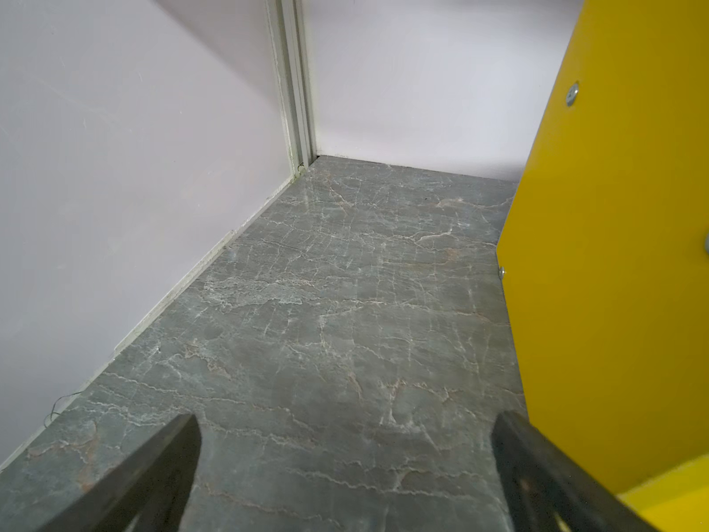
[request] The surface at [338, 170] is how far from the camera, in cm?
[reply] About 42.6 cm.
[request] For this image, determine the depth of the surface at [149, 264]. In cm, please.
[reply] About 28.2 cm.
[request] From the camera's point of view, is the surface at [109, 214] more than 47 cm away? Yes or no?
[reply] No.
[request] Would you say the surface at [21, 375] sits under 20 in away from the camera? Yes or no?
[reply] Yes.
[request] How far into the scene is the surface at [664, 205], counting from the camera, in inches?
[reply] About 4.2 in.
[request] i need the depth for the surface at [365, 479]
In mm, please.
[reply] About 167 mm.
